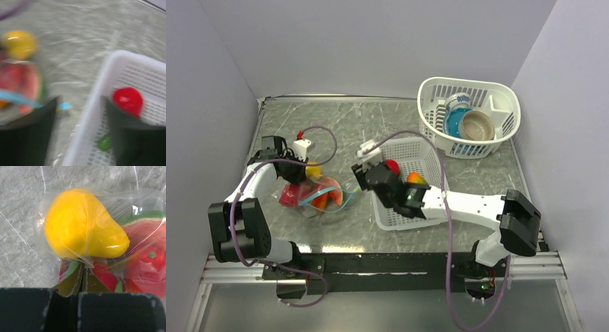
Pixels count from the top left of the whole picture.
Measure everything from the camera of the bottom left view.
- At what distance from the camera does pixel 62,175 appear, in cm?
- 18.1 cm.
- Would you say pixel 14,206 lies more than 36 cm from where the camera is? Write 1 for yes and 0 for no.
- 0
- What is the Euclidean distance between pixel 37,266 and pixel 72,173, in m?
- 0.144 m.
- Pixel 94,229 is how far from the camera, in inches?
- 5.0 in.
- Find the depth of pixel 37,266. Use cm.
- 21.4 cm.
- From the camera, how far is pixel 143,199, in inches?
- 7.3 in.
